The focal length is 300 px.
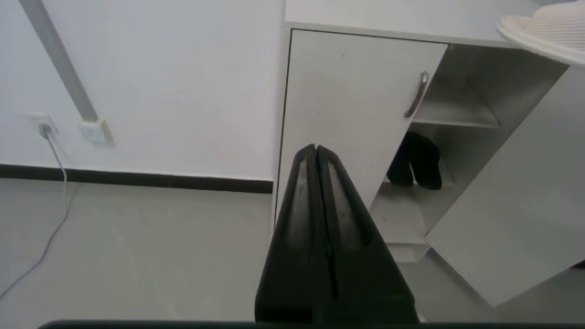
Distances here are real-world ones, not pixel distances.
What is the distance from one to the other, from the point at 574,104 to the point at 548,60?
0.343ft

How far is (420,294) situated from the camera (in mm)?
1069

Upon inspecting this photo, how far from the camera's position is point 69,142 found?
42.29 inches

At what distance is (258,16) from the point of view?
0.763m

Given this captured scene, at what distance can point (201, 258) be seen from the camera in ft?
3.516

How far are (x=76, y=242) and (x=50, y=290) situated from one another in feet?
0.547

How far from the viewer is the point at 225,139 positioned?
106.2cm

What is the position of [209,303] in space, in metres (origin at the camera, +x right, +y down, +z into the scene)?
(-0.268, 0.449, 0.978)

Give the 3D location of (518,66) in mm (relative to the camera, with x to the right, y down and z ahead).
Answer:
(530, -236, 682)

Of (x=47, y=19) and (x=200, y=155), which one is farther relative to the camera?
(x=200, y=155)

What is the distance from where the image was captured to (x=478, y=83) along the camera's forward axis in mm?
824

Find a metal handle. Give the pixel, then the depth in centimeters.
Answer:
(420,93), 56.1 centimeters

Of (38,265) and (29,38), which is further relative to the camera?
(38,265)

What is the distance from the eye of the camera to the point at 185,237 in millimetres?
1116

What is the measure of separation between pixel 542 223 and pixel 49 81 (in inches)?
54.78

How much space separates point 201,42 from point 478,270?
3.380ft

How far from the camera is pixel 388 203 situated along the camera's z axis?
1115 millimetres

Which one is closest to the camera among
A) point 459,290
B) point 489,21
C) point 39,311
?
point 489,21
